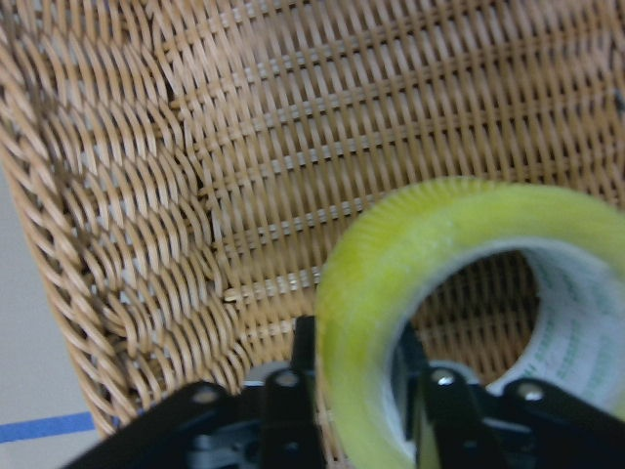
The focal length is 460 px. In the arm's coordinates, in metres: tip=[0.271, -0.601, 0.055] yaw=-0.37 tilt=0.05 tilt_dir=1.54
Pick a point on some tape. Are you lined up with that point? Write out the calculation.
Tape: pixel (431, 229)
Where the gripper would land: (353, 343)
Offset right in the picture ≈ 0.024 m
Offset up in the picture ≈ 0.041 m
Picture right, in the arm's axes = (cos(yaw), sin(yaw)) = (cos(-0.37), sin(-0.37)) = (0.932, -0.362)
Picture up, in the arm's axes = (-sin(yaw), cos(yaw)) = (0.362, 0.932)
Move = offset right × picture right + offset up × picture up = 0.024 × (0.932, -0.362) + 0.041 × (0.362, 0.932) = (0.037, 0.030) m
Target = tip + move = (0.271, -0.601) + (0.037, 0.030) = (0.308, -0.571) m
Length of the move = √(0.037² + 0.030²) = 0.048 m
Lined up (within 0.02 m)? 0.048 ≥ 0.02, so no
